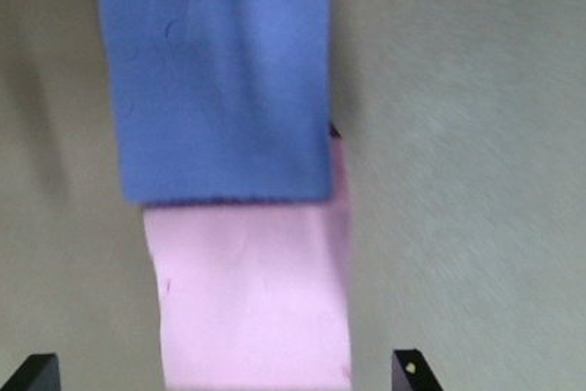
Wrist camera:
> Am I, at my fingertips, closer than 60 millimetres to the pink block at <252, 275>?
Yep
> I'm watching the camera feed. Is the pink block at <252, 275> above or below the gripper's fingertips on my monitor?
Above
